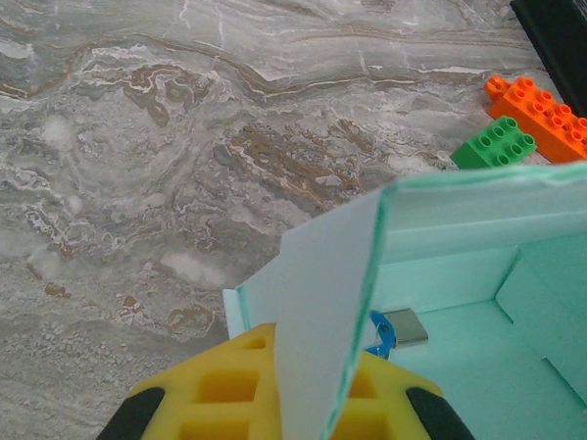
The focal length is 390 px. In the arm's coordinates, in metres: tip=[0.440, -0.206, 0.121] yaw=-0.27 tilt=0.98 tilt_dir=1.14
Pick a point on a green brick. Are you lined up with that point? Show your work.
Green brick: at (501, 145)
Spot straight below the gripper: (283, 350)
Offset right in the image ≈ 0.166 m
Offset up in the image ≈ 0.146 m
Image right, in the arm's axes = (cos(yaw), sin(yaw)) = (cos(-0.27), sin(-0.27)) = (0.964, -0.267)
Image up, in the arm's axes = (-sin(yaw), cos(yaw)) = (0.267, 0.964)
Move = offset right * image right + offset up * image up = 0.166 * (0.964, -0.267) + 0.146 * (0.267, 0.964) = (0.199, 0.096) m
New position = tip + move = (0.440, -0.206) + (0.199, 0.096) = (0.639, -0.110) m
Length of the move = sqrt(0.199^2 + 0.096^2) = 0.221 m
Lined up (within 0.02 m)? 0.221 >= 0.02, so no
